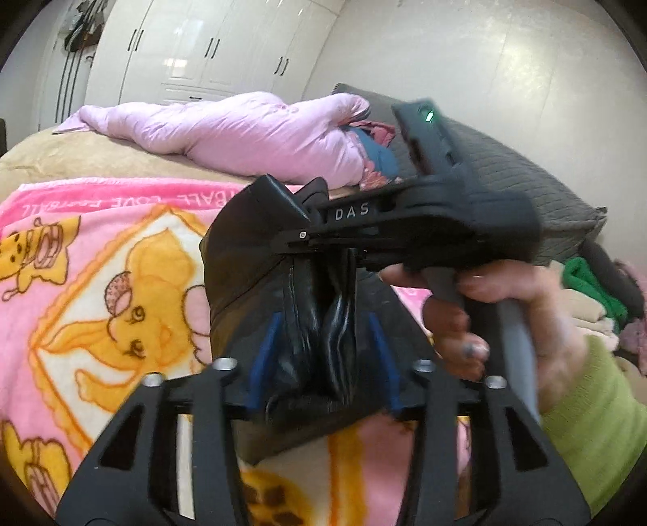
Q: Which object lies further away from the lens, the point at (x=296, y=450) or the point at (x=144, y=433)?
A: The point at (x=296, y=450).
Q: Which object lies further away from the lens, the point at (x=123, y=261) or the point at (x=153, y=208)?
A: The point at (x=153, y=208).
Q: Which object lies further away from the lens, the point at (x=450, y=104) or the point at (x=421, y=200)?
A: The point at (x=450, y=104).
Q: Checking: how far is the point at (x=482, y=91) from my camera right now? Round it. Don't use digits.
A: One hundred twelve centimetres.
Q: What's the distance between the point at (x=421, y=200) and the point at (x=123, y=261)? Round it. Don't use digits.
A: Forty-one centimetres.
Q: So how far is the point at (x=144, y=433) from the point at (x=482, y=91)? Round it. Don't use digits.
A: One hundred ninety-two centimetres.
